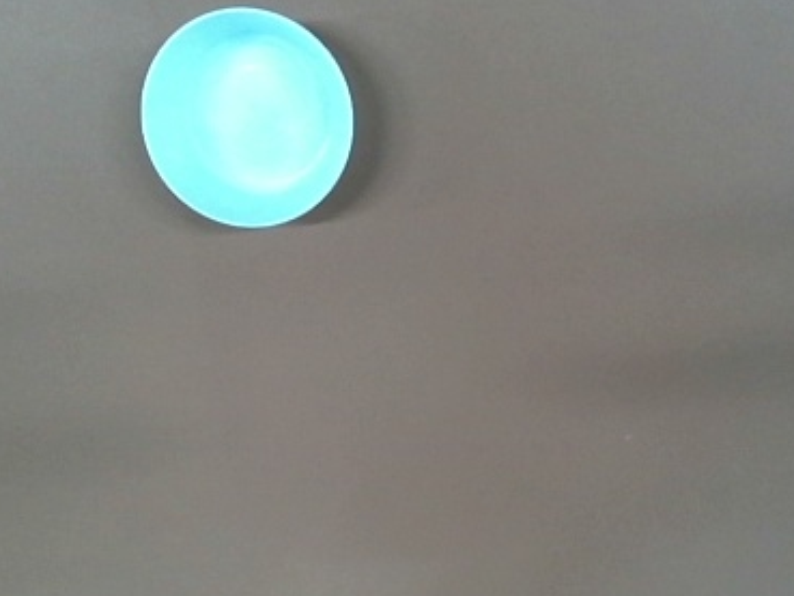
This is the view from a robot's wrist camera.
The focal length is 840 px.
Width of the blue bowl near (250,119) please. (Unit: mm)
122 mm wide.
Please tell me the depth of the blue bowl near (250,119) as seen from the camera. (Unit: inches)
It's about 19.8 in away.
